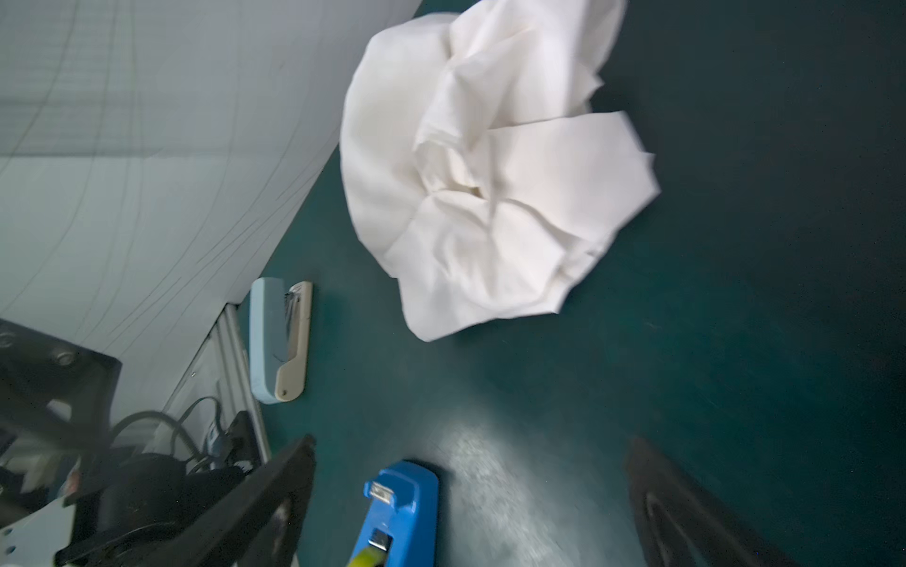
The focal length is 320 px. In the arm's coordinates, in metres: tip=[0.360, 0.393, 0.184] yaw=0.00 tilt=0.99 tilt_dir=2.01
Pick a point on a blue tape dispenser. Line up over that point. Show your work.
Blue tape dispenser: at (397, 506)
Where the gripper would land: (579, 432)
Gap right in the picture ≈ -0.139 m
Gap up in the picture ≈ -0.051 m
Picture right, in the arm's axes = (cos(yaw), sin(yaw)) = (cos(0.00), sin(0.00)) = (1.000, 0.000)
Picture up, in the arm's axes = (-sin(yaw), cos(yaw)) = (0.000, 1.000)
Move = gap right · picture right + gap up · picture up = -0.139 · (1.000, 0.000) + (-0.051) · (0.000, 1.000) = (-0.139, -0.051) m
New position = tip + move = (0.360, 0.393) + (-0.139, -0.051) = (0.221, 0.342) m
Distance to move = √((-0.139)² + (-0.051)²) = 0.148 m
Lined up to begin with (within 0.02 m)? 0.148 ≥ 0.02, so no
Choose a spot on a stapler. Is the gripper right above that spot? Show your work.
Stapler: at (280, 338)
Where the gripper would land: (579, 432)
Gap right in the picture ≈ -0.376 m
Gap up in the picture ≈ 0.104 m
Picture right, in the arm's axes = (cos(yaw), sin(yaw)) = (cos(0.00), sin(0.00)) = (1.000, 0.000)
Picture up, in the arm's axes = (-sin(yaw), cos(yaw)) = (0.000, 1.000)
Move = gap right · picture right + gap up · picture up = -0.376 · (1.000, 0.000) + 0.104 · (0.000, 1.000) = (-0.376, 0.104) m
New position = tip + move = (0.360, 0.393) + (-0.376, 0.104) = (-0.016, 0.497) m
Distance to move = √((-0.376)² + 0.104²) = 0.390 m
Lined up (within 0.02 m)? 0.390 ≥ 0.02, so no
